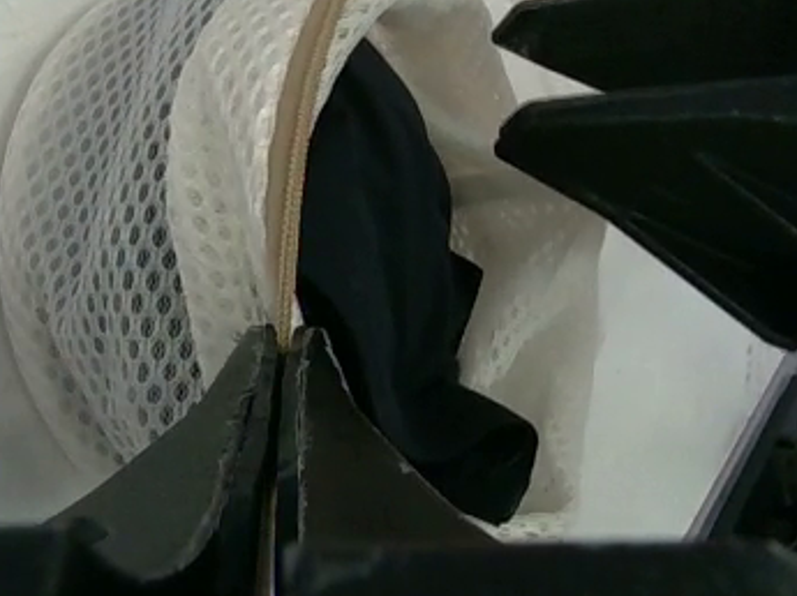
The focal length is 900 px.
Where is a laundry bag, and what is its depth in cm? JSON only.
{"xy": [158, 183], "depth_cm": 15.9}
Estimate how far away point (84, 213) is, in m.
0.179
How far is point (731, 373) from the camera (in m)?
0.537
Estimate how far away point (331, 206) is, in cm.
18.1
